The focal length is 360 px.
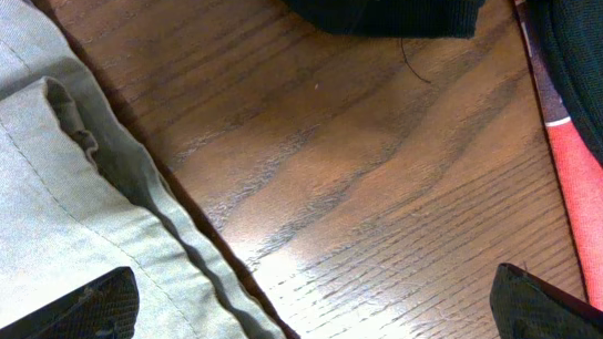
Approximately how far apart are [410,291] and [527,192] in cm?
6.4

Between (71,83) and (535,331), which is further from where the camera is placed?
(71,83)

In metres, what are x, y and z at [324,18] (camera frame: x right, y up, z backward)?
(0.007, 0.047, -0.111)

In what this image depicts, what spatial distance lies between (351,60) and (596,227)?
0.121 m

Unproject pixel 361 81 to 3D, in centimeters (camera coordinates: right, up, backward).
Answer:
(2.3, 3.3, -13.5)

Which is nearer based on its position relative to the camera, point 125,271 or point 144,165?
point 125,271

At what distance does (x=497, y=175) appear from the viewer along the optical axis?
0.144 meters

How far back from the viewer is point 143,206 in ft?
0.456

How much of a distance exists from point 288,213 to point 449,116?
0.074 meters

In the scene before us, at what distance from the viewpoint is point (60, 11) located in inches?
5.00

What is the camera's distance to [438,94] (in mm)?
137

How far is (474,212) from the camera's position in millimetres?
146

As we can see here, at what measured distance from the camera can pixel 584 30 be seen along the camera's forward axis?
113mm

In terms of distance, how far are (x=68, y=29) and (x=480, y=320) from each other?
20.0 centimetres

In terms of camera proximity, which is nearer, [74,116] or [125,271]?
[125,271]

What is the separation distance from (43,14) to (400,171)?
0.463 feet

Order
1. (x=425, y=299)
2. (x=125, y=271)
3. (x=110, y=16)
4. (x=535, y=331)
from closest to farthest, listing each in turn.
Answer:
(x=535, y=331), (x=125, y=271), (x=110, y=16), (x=425, y=299)

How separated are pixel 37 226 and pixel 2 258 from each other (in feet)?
0.062

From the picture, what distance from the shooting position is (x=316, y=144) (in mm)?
139

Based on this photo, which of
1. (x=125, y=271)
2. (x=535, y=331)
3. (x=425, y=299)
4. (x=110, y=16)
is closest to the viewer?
(x=535, y=331)

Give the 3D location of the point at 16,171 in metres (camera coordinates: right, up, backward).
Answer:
(-0.105, -0.001, -0.134)

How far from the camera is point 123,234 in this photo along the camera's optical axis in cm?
14.0

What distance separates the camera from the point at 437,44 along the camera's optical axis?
0.441 feet
